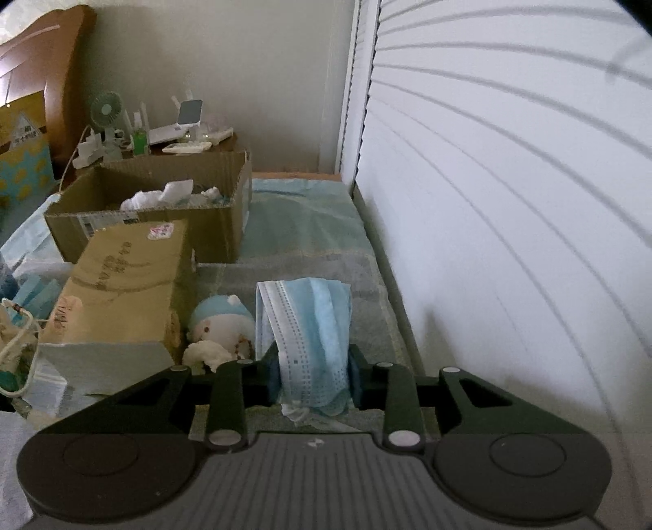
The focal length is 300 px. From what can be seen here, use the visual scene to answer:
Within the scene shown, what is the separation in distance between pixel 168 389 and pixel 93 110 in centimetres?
90.5

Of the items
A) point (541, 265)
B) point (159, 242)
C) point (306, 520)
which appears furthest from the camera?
point (159, 242)

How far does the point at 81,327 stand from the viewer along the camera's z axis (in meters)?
0.140

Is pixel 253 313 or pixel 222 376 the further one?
pixel 253 313

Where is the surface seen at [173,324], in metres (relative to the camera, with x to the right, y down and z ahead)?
(-0.085, 0.026, 0.165)

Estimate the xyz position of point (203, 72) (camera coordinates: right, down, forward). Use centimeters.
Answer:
(-35.1, -64.8, 73.9)

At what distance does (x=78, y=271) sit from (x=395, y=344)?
25.1cm

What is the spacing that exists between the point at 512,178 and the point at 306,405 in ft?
0.483

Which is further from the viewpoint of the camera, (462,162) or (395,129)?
(395,129)

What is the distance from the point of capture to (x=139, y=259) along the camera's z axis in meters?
0.189

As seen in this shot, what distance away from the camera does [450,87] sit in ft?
0.566

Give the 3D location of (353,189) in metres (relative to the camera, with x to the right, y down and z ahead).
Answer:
(0.064, -0.156, 0.507)

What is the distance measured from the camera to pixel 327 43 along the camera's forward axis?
712 millimetres

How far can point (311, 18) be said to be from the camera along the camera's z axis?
0.656 metres

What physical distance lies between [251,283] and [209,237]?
2.24 inches

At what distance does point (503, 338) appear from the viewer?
0.435 feet

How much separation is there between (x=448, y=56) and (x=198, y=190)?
32.0 centimetres

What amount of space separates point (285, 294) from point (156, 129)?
95.0 cm

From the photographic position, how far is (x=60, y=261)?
0.893ft

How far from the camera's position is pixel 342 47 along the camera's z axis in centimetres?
70.4

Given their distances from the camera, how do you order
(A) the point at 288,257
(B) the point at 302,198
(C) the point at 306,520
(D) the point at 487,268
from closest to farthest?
(C) the point at 306,520 → (D) the point at 487,268 → (A) the point at 288,257 → (B) the point at 302,198

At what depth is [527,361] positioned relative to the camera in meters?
0.112

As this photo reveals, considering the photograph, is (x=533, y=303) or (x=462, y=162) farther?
(x=462, y=162)
